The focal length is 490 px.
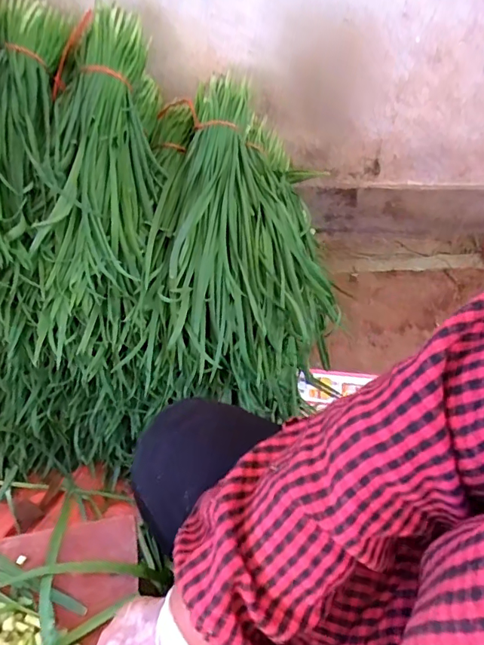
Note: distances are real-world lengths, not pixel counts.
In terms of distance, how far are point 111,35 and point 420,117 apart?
2.214 ft

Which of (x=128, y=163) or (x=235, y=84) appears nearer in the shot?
(x=128, y=163)

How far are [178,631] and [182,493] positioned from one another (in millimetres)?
96

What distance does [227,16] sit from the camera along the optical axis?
3.093 feet

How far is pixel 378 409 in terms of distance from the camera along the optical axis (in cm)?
26.8

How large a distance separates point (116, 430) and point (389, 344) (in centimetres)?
58.9

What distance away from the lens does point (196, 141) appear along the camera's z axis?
2.563ft

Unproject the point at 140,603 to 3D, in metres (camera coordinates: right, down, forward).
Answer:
(-0.078, 0.217, 0.375)

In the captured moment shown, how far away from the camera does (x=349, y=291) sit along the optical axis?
1.136 metres

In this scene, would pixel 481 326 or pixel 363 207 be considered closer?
pixel 481 326

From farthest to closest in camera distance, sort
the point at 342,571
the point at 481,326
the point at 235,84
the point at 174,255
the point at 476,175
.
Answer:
the point at 476,175, the point at 235,84, the point at 174,255, the point at 342,571, the point at 481,326

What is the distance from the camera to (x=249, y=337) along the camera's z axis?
2.211ft

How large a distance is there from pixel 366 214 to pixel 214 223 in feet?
2.199

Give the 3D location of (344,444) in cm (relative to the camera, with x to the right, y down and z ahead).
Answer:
(5.7, 6.8, 27.1)

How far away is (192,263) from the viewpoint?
26.56 inches

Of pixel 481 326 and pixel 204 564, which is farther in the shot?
pixel 204 564

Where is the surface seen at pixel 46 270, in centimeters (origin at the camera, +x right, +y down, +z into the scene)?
(-25.3, -6.7, 63.0)

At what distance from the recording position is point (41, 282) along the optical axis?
2.061ft

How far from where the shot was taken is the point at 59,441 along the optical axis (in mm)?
761

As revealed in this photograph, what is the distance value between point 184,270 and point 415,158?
73.8 cm

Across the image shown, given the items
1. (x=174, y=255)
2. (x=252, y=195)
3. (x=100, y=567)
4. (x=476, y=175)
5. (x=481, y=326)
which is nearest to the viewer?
(x=481, y=326)

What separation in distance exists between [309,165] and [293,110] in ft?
0.472

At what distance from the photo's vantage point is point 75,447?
773 millimetres
